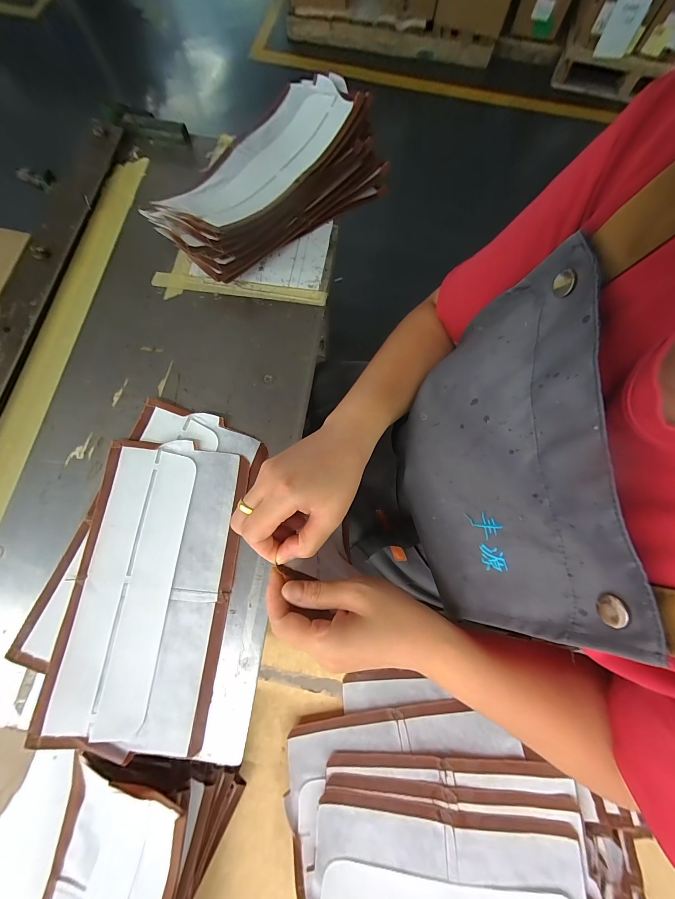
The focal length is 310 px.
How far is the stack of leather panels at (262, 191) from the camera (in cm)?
33.1
